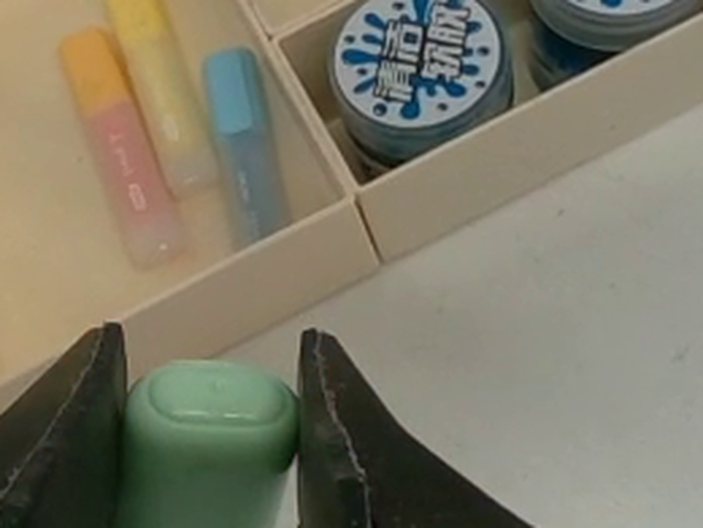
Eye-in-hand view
closer: the surface at (x=63, y=171) or the surface at (x=366, y=245):
surface at (x=366, y=245)
closer: the surface at (x=212, y=204) or the surface at (x=68, y=396):
surface at (x=68, y=396)
camera range to the surface at (x=136, y=147) (inches):
17.5
real distance the surface at (x=493, y=310) to the surface at (x=596, y=250) (inches):
1.8
the surface at (x=596, y=250) depth value (inches):
16.4
the surface at (x=63, y=171) to the surface at (x=68, y=396) dist (inches):
14.4
depth of the surface at (x=493, y=310) (inches):
16.3
